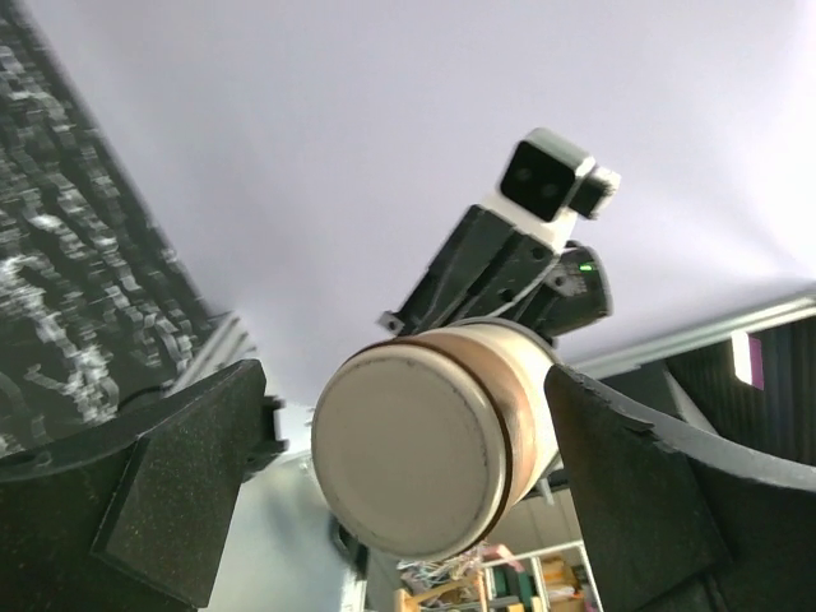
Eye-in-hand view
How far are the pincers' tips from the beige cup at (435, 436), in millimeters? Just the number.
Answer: 20
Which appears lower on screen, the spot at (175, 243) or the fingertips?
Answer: the fingertips
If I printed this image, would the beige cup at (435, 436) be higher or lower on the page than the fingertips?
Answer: lower
